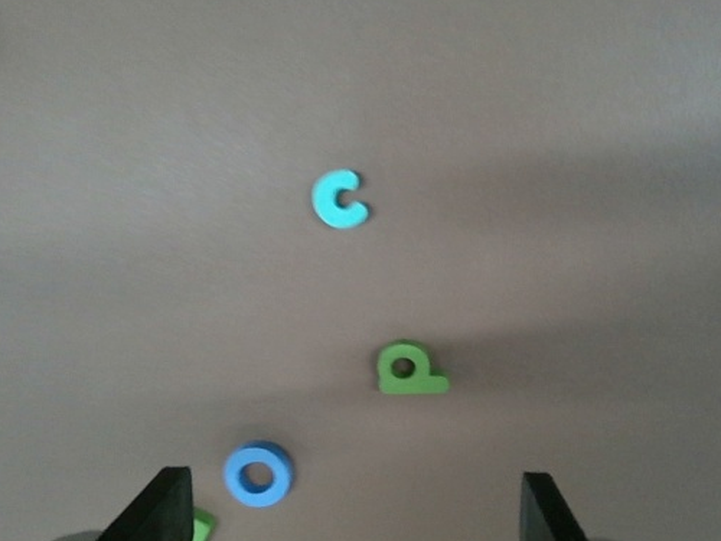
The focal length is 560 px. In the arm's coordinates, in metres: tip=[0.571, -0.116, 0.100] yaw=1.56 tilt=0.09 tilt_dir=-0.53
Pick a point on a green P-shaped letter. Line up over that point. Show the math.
Green P-shaped letter: at (395, 381)
Spot straight below the gripper: (380, 384)
Offset right in the picture ≈ 0.007 m
Offset up in the picture ≈ 0.002 m
Picture right, in the arm's axes = (cos(yaw), sin(yaw)) = (cos(1.56), sin(1.56)) = (0.011, 1.000)
Picture up, in the arm's axes = (-sin(yaw), cos(yaw)) = (-1.000, 0.011)
Move = offset right × picture right + offset up × picture up = 0.007 × (0.011, 1.000) + 0.002 × (-1.000, 0.011) = (-0.002, 0.007) m
Goal = tip + move = (0.571, -0.116) + (-0.002, 0.007) = (0.569, -0.109) m
Length of the move = √((-0.002)² + 0.007²) = 0.007 m
Already lined up (within 0.02 m)? 0.007 < 0.02, so yes
